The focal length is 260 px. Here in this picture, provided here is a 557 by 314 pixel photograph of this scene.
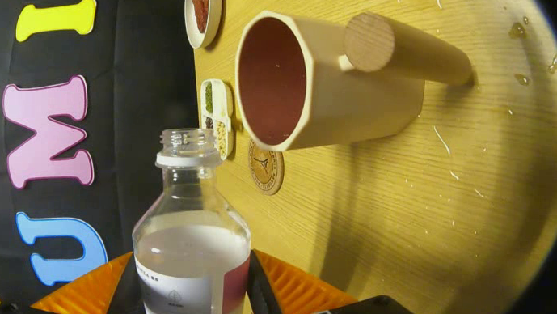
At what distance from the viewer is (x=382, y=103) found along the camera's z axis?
12.1cm

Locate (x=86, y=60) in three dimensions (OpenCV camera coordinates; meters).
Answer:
(-0.523, -0.324, 0.559)

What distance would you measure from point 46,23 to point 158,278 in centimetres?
91.3

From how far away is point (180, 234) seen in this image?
10.5 centimetres

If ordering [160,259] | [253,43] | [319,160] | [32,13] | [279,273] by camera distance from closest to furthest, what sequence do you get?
1. [160,259]
2. [279,273]
3. [253,43]
4. [319,160]
5. [32,13]

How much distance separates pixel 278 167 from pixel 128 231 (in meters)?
0.588

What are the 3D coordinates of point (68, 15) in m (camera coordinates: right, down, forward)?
(-0.602, -0.515, 0.508)

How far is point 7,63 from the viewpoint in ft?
1.400

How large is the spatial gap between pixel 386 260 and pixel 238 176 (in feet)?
1.021

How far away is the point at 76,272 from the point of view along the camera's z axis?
574mm

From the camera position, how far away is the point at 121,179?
63.4cm

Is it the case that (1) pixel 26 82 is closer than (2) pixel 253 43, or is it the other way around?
(2) pixel 253 43

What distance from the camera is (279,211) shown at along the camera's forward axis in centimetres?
32.9

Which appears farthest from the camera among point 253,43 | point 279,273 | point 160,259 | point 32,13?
point 32,13

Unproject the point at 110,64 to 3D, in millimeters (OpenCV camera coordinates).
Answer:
(-457, -307, 594)

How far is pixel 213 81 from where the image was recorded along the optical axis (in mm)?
496

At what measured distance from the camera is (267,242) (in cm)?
36.2

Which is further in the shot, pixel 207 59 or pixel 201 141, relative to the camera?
pixel 207 59

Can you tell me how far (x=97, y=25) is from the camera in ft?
1.840

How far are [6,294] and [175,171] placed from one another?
1100 mm

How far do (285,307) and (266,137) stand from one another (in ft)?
0.321

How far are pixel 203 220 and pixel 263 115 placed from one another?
3.25 inches
